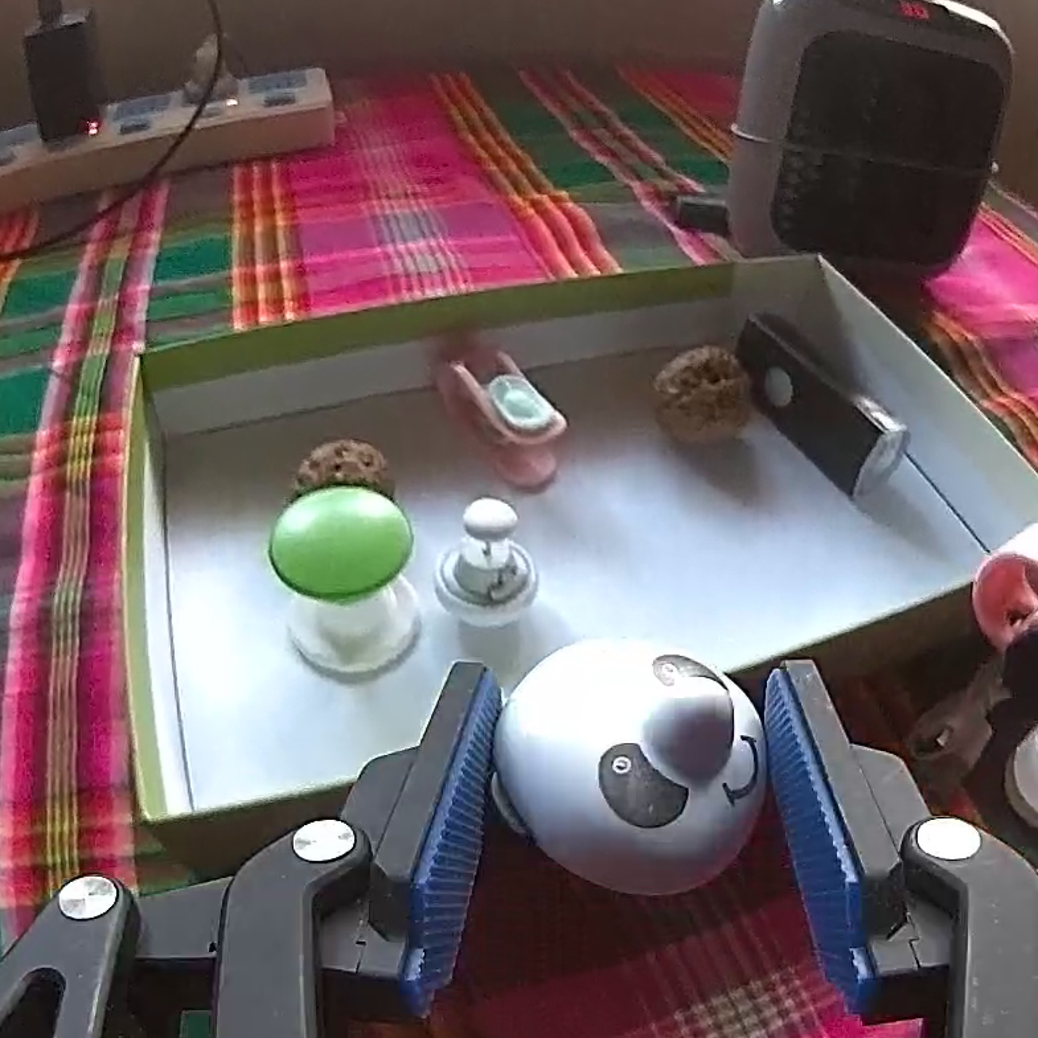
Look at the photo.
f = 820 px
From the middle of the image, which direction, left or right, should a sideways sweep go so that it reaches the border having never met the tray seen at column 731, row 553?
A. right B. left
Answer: B. left
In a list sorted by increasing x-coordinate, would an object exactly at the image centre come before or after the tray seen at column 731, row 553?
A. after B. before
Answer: B. before
